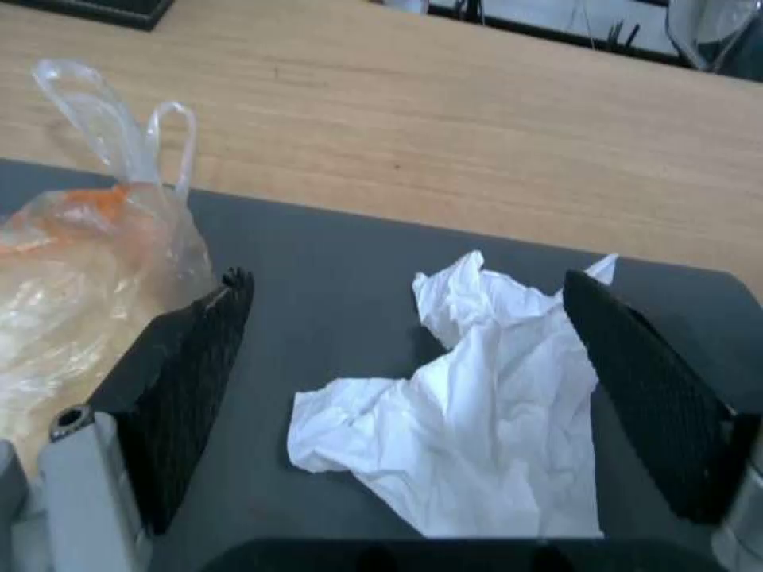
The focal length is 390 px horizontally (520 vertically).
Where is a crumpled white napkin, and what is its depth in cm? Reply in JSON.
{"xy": [476, 422], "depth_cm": 13.0}
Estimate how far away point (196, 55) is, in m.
0.28
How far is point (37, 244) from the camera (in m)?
0.11
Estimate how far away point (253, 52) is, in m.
0.29
